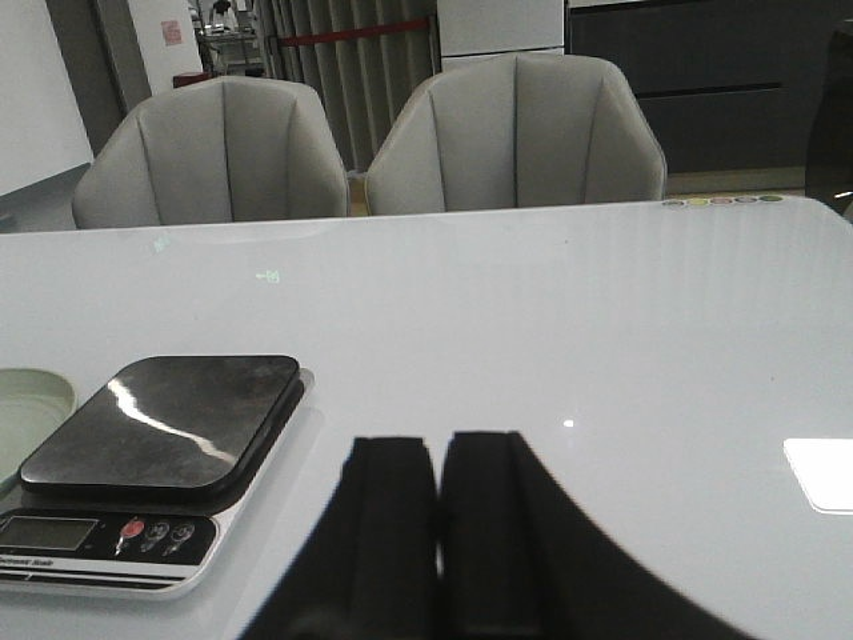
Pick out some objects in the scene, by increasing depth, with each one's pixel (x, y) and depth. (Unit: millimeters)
black digital kitchen scale: [137, 491]; 362 mm
pale green plate: [33, 403]; 507 mm
beige upholstered chair: [511, 130]; 1116 mm
beige upholstered chair: [227, 148]; 1201 mm

